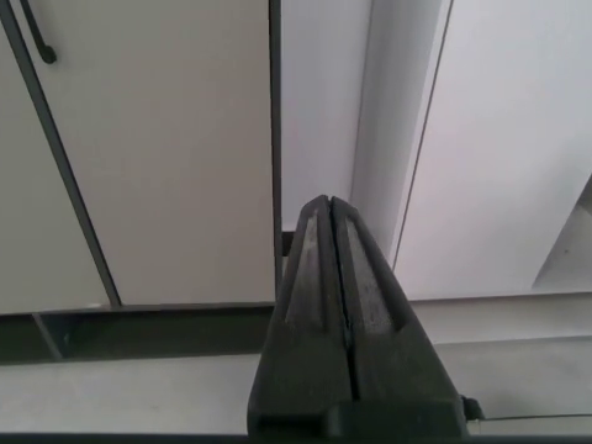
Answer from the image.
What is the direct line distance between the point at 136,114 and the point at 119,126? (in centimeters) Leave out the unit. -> 2.7
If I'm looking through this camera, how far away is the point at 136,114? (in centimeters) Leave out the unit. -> 44.8
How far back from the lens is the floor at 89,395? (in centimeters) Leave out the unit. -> 66.2
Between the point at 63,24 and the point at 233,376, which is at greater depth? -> point at 233,376
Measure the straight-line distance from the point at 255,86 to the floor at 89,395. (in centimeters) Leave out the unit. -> 57.6
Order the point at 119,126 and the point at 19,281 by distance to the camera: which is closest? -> point at 119,126
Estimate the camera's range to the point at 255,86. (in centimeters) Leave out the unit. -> 43.7
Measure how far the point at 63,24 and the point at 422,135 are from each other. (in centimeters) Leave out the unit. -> 40.2
